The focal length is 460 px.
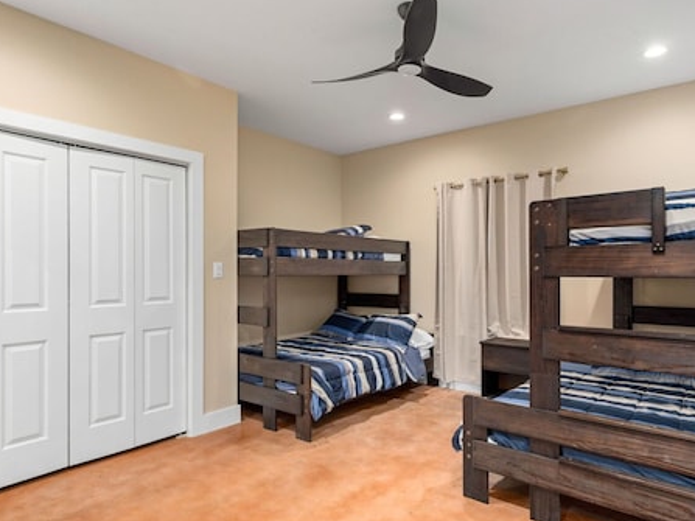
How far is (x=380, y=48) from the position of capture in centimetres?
281

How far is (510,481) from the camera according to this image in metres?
2.40

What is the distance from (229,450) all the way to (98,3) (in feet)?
8.55

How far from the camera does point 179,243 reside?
3.28 meters

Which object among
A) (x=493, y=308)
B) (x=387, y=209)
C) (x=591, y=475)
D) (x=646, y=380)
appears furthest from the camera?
(x=387, y=209)

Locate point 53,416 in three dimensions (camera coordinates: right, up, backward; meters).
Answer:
(-1.63, -0.87, -2.71)

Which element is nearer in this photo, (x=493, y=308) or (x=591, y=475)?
(x=591, y=475)

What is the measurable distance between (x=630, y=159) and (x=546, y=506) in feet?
8.76

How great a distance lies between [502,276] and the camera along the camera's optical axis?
158 inches

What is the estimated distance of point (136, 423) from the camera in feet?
9.97

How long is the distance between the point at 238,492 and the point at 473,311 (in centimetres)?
257

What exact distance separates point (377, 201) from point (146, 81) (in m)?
2.56

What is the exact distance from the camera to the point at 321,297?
16.6 feet

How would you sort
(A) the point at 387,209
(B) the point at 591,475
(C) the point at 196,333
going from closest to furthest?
(B) the point at 591,475
(C) the point at 196,333
(A) the point at 387,209

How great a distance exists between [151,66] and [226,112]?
568mm

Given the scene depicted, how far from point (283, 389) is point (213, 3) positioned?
2386 mm

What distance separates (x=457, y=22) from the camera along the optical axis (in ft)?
8.19

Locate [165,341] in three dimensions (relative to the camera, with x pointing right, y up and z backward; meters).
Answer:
(-1.21, -0.55, -3.22)

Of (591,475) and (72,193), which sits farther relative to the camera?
(72,193)

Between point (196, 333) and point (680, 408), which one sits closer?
point (680, 408)

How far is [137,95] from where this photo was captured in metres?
3.06

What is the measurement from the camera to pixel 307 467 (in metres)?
2.66

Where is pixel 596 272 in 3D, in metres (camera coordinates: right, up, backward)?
(1.04, -0.05, -1.83)
